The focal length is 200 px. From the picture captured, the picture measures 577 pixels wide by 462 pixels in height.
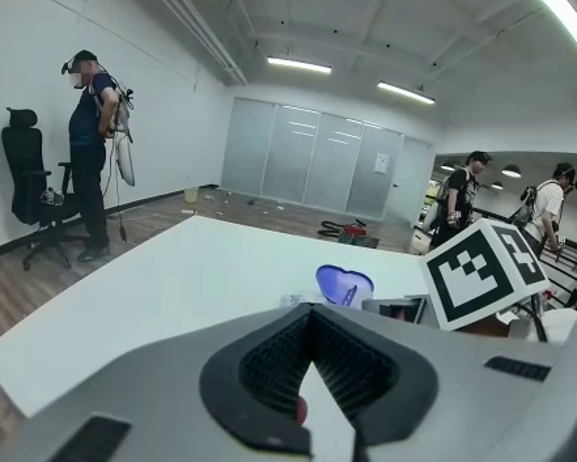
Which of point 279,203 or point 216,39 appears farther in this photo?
point 279,203

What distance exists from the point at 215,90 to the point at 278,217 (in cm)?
312.6

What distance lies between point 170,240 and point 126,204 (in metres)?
2.774

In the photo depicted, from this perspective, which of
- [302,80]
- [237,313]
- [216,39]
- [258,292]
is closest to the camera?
[237,313]

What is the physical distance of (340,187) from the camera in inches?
179.78

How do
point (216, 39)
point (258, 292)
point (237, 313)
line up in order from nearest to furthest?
point (237, 313), point (258, 292), point (216, 39)

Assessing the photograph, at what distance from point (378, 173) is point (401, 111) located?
5.499 feet

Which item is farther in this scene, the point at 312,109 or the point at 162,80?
the point at 312,109

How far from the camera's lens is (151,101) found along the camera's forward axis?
86.30 inches

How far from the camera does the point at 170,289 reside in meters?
0.289

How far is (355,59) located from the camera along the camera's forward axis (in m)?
3.079

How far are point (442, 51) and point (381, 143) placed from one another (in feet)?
7.887

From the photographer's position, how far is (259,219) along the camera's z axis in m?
3.158

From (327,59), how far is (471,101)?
3.340 m

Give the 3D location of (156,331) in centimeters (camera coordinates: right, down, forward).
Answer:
(-16.4, 12.6, 21.3)

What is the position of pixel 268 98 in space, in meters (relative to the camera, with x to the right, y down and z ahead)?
(-0.522, -3.116, 4.098)

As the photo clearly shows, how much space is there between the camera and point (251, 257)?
442 mm

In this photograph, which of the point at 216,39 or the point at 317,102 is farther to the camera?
the point at 317,102

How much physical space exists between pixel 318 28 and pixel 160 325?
460.3cm

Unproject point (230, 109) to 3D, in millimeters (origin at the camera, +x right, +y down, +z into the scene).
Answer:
(-1464, -2934, 4252)

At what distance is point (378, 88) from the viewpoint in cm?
373.9

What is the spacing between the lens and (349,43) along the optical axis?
8.736 feet

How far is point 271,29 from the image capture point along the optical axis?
2713mm
